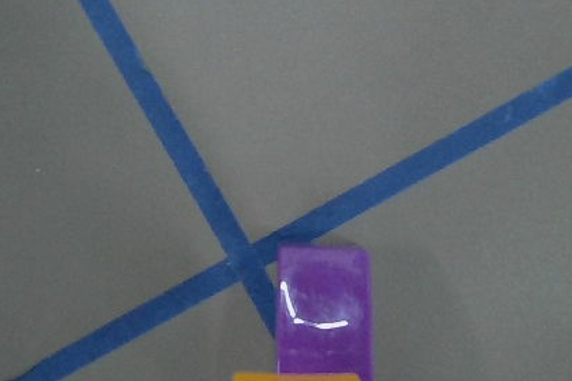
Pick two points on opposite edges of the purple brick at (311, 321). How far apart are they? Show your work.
Physical size ~ 3.1 cm
Endpoints: (277, 321), (371, 321)
Apparent size = 371 - 277 = 94 px
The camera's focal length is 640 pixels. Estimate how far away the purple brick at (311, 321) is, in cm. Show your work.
Distance from the camera = focal length * physical size / apparent size = 640 * 3.1 / 94 = 21.1 cm
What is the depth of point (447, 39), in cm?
23.1
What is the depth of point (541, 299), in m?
0.231
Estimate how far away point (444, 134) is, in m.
0.232
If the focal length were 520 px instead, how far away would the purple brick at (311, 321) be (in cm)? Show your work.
Distance from the camera = focal length * physical size / apparent size = 520 * 3.1 / 94 = 17.1 cm
